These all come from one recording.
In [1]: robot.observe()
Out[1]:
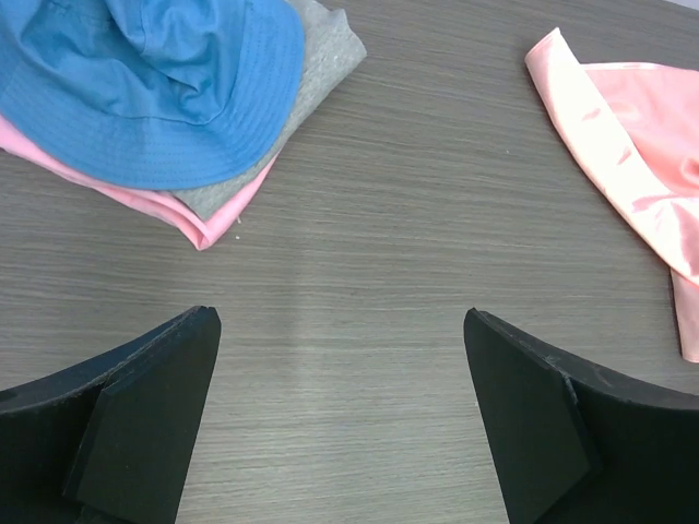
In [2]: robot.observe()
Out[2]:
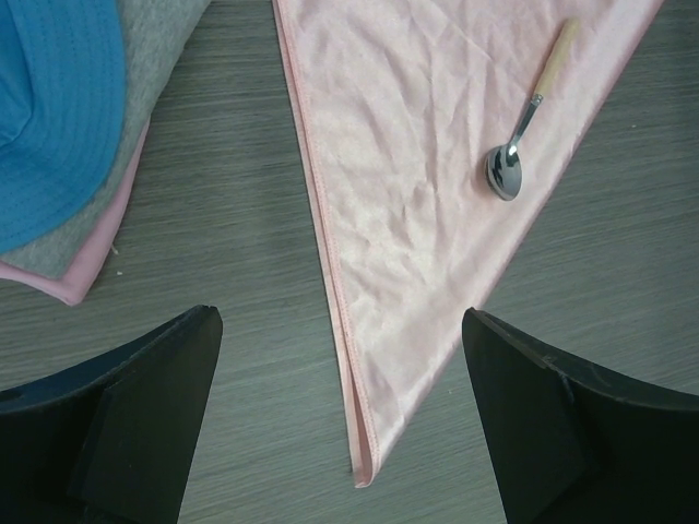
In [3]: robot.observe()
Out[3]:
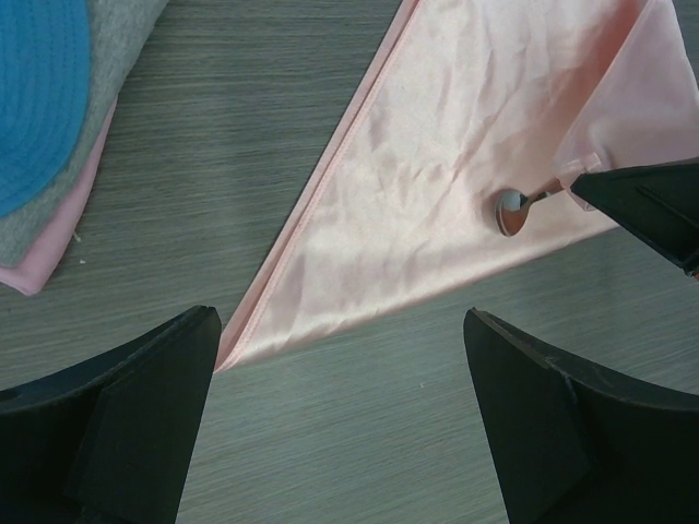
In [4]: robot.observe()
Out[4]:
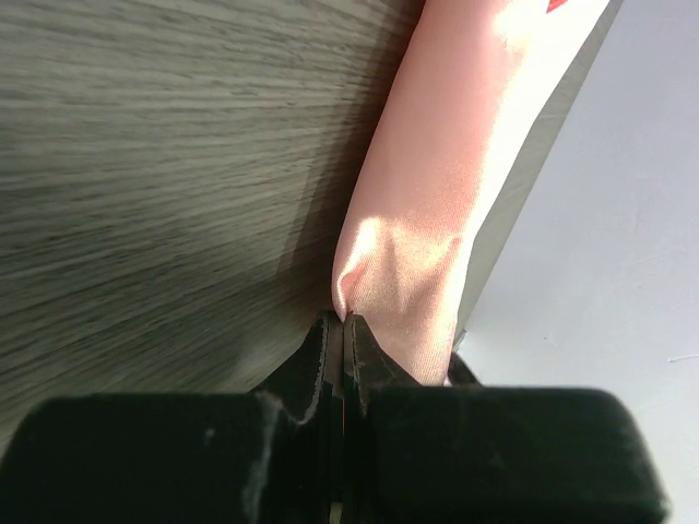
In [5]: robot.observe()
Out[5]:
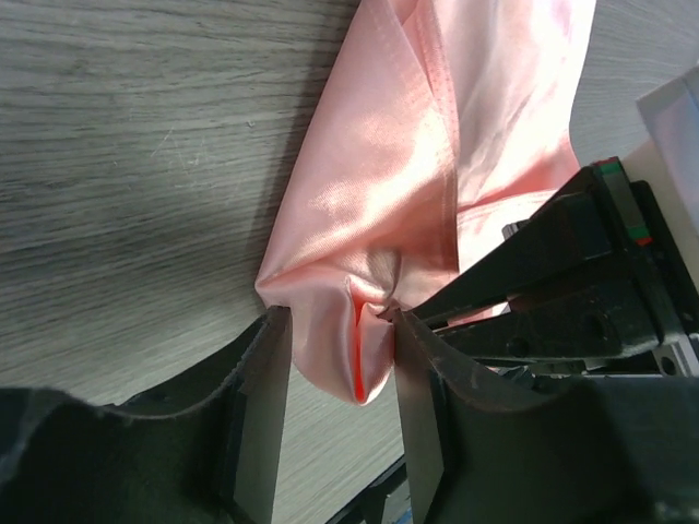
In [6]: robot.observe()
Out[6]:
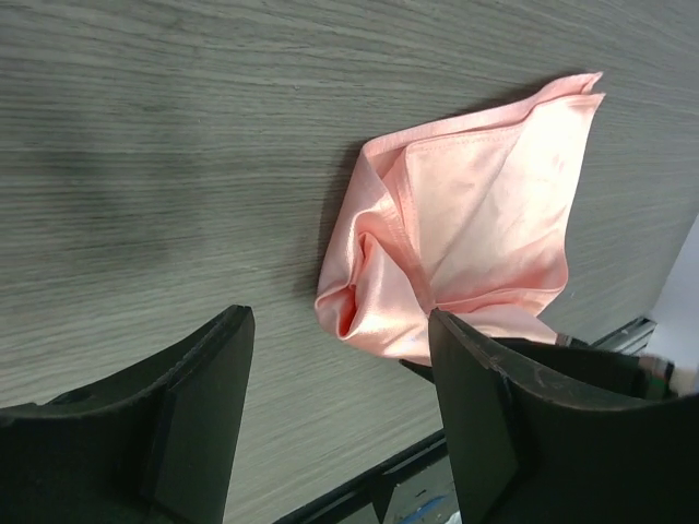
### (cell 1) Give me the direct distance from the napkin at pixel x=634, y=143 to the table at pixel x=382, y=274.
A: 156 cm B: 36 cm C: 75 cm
B

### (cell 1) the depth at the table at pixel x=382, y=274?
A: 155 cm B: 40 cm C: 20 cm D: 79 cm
B

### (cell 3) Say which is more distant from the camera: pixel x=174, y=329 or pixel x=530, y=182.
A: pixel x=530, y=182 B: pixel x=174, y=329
A

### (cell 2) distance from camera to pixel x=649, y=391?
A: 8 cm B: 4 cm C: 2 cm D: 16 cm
A

